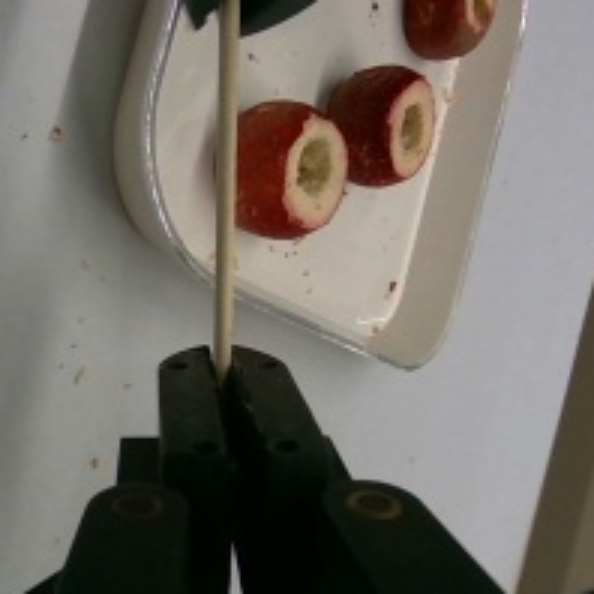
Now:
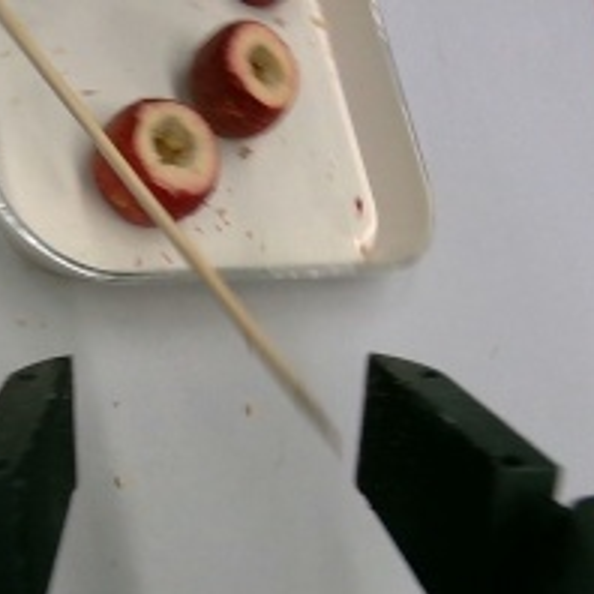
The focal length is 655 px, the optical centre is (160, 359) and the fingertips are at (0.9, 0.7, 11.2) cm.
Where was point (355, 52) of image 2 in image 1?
[461, 143]
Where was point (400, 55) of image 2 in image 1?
[493, 169]
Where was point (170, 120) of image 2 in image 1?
[320, 141]
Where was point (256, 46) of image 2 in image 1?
[415, 107]
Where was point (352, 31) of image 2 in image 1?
[468, 122]
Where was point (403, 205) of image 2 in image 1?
[425, 308]
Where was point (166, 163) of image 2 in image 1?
[298, 183]
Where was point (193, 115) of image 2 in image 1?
[341, 148]
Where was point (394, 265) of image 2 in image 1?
[397, 364]
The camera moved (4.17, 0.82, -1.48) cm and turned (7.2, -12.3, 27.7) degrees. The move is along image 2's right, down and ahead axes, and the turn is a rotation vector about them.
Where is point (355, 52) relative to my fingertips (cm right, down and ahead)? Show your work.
Same point in image 1: (461, 143)
Lens distortion: small
Corrected for the turn = (461, 143) rotated by (-7.2, 12.3, -27.7) degrees = (495, 56)
Shift in x = 495 - 355 = 140 px
Pixels from centre = 495 - 160 = 335 px
Depth = (focal length * move right - pixels from centre * move ahead) / shift = (655 * 4.17 - 335 * (-1.48)) / 140 = (2731.35 - (-495.8)) / 140 = 3227.15 / 140 = 23.1 cm
Right of the camera = (x - centre x) * depth / focal length = (355 - 160) * 23.1 / 655 = 6.9 cm
Down from the camera = (y - centre y) * depth / focal length = (52 - 359) * 23.1 / 655 = -10.8 cm
Offset = (right, down, depth) - fingertips = (6.9, -10.8, 23.1) - (0.9, 0.7, 11.2) = (6.0, -11.5, 11.9) cm
Between the fingers? no
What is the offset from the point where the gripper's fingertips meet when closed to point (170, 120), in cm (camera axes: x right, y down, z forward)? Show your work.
Same point in image 1: (320, 141)
Lens distortion: small
Corrected for the turn = (320, 141) rotated by (-7.2, 12.3, -27.7) degrees = (357, 133)
Shift in x = 357 - 170 = 187 px
Pixels from centre = 357 - 160 = 197 px
Depth = (focal length * move right - pixels from centre * move ahead) / shift = (655 * 4.17 - 197 * (-1.48)) / 187 = (2731.35 - (-291.56)) / 187 = 3022.91 / 187 = 16.2 cm
Right of the camera = (x - centre x) * depth / focal length = (170 - 160) * 16.2 / 655 = 0.2 cm
Down from the camera = (y - centre y) * depth / focal length = (120 - 359) * 16.2 / 655 = -5.9 cm
Offset = (right, down, depth) - fingertips = (0.2, -5.9, 16.2) - (0.9, 0.7, 11.2) = (-0.7, -6.6, 5.0) cm
Between the fingers? no
